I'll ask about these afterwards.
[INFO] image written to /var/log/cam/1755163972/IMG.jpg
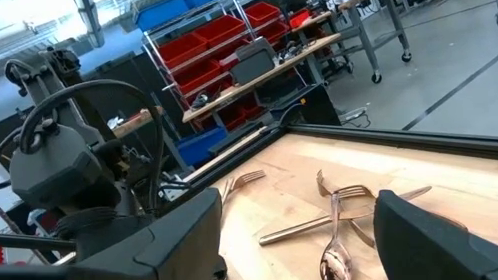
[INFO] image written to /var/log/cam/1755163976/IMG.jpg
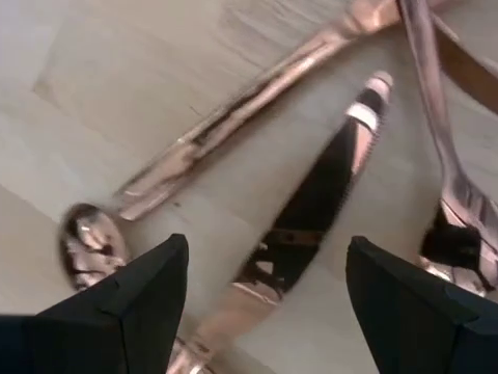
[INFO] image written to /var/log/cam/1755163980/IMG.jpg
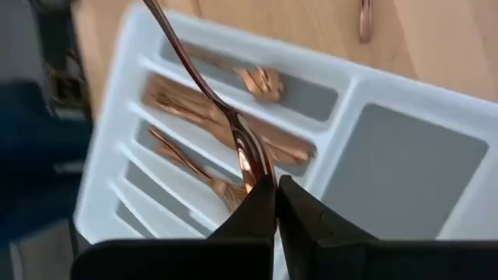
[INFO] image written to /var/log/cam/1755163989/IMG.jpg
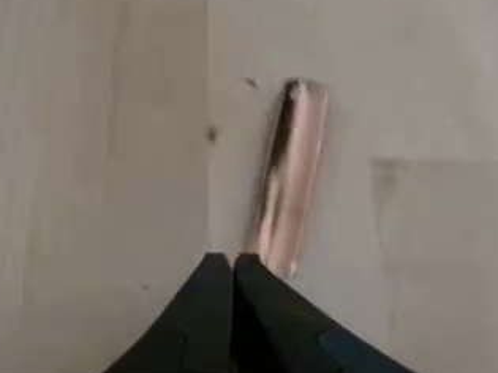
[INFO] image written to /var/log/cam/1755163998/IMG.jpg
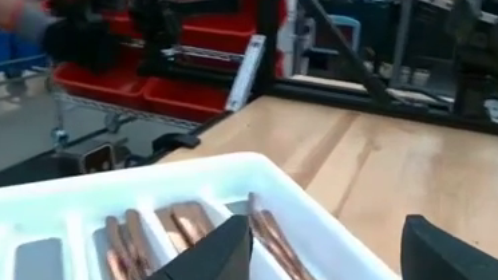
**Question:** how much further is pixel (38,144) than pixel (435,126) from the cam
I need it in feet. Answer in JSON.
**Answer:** {"estimate_ft": 6.3}

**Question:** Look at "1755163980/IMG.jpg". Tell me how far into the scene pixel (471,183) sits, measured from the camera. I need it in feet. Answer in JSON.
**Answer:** {"estimate_ft": 0.6}

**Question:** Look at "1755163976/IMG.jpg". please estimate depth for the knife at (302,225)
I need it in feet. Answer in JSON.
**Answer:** {"estimate_ft": 0.4}

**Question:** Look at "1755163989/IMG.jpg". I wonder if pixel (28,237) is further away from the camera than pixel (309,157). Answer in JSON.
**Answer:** {"estimate": false}

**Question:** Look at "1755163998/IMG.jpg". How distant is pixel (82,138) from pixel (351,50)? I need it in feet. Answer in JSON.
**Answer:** {"estimate_ft": 7.3}

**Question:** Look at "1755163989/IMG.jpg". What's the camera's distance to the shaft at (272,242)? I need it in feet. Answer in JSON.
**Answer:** {"estimate_ft": 0.4}

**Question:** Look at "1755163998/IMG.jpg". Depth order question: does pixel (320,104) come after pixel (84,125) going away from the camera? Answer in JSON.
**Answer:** {"estimate": false}

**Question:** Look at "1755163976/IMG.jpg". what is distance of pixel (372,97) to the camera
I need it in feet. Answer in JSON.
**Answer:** {"estimate_ft": 0.4}

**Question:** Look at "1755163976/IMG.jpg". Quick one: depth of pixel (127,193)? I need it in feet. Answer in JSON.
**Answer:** {"estimate_ft": 0.5}

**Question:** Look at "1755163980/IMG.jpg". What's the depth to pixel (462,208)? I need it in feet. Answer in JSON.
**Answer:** {"estimate_ft": 0.6}

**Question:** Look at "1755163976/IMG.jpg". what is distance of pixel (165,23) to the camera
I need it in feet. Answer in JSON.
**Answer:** {"estimate_ft": 0.4}

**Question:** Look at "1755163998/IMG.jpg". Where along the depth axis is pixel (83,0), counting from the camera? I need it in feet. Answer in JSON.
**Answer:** {"estimate_ft": 2.4}

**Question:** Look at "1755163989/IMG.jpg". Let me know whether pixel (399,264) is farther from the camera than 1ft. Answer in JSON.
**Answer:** {"estimate": false}

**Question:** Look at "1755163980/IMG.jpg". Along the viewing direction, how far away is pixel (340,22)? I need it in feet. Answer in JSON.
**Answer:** {"estimate_ft": 0.8}

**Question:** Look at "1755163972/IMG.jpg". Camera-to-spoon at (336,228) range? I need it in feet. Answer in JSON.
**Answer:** {"estimate_ft": 1.2}

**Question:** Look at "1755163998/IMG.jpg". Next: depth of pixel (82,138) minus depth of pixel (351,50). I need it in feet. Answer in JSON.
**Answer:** {"estimate_ft": 6.2}

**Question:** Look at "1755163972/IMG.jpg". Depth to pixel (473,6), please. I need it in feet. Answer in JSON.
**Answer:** {"estimate_ft": 14.4}

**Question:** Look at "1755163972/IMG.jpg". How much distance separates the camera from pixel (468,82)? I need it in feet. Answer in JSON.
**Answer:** {"estimate_ft": 8.6}

